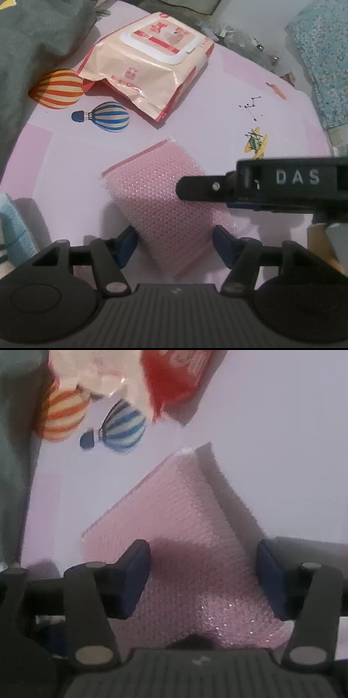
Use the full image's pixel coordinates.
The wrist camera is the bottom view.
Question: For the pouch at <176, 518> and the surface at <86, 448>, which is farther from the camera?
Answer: The surface at <86, 448>.

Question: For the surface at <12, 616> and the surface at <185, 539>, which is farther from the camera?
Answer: The surface at <185, 539>.

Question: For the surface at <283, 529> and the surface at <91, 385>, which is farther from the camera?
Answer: The surface at <91, 385>.

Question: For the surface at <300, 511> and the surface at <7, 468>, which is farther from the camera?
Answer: The surface at <7, 468>.

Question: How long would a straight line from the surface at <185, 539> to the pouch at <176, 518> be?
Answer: About 10 mm.

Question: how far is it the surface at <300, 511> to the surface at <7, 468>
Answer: About 224 mm.

